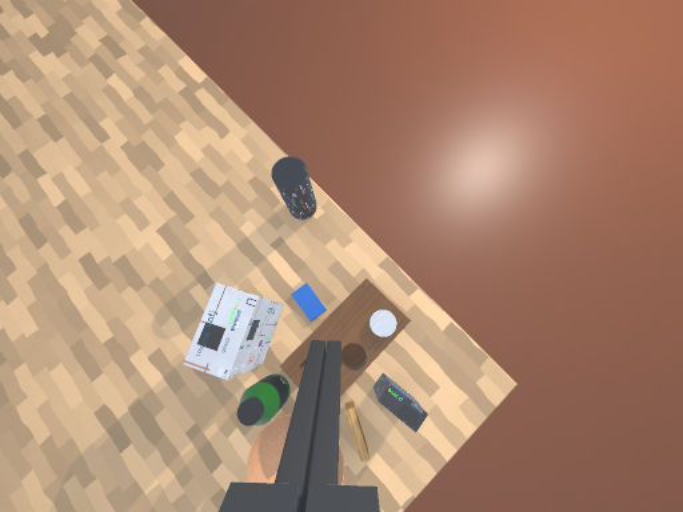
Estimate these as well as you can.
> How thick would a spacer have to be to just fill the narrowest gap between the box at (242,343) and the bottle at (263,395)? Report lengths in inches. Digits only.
0.8
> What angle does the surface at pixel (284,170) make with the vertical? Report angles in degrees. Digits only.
90
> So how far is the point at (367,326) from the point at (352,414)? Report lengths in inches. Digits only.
5.2
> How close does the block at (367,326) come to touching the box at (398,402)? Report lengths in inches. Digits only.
1.3
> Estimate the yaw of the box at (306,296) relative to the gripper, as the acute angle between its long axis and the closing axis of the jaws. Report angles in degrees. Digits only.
51
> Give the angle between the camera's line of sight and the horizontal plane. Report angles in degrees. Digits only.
77
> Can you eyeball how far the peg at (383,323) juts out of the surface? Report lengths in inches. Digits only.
0.4
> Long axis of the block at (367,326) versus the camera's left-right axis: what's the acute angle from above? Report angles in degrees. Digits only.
45
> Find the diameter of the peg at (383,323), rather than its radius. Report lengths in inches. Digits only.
1.5
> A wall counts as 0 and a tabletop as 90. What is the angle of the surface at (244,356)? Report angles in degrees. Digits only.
0
